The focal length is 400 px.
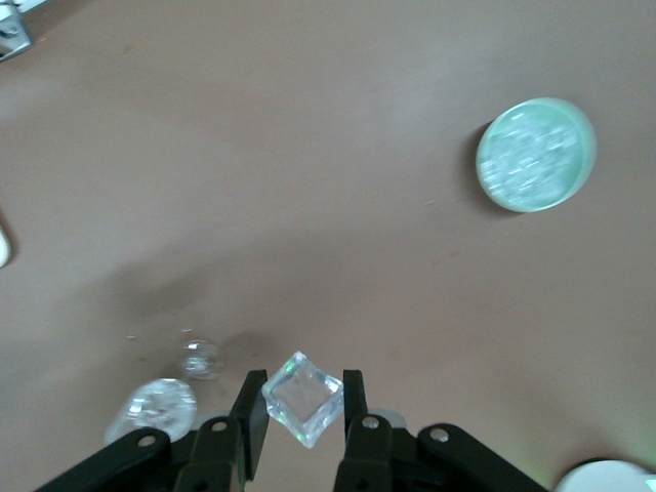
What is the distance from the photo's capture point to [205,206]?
0.570m

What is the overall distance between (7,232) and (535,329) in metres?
0.803

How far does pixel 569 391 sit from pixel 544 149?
14.60 inches

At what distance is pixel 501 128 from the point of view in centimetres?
50.0

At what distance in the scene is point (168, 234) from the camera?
0.581 metres

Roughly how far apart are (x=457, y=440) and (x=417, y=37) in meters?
0.527

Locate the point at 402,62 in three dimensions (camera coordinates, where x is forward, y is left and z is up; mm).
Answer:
(519, -95, 244)

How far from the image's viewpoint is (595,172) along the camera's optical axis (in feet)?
1.758

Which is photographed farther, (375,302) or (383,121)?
(375,302)

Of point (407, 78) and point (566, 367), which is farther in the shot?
point (566, 367)

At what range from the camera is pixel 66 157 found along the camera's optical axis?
0.565 meters

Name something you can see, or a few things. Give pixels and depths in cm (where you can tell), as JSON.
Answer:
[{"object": "glass", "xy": [155, 408]}, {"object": "bowl", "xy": [587, 155], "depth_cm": 48.1}]

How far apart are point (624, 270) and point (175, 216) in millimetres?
649

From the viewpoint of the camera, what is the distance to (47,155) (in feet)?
1.855

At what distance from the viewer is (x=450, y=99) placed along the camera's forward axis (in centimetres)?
52.6

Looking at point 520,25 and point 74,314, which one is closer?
point 520,25

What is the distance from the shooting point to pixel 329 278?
0.583 metres

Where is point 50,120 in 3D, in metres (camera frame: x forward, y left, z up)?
(0.555, 0.395, 0.180)
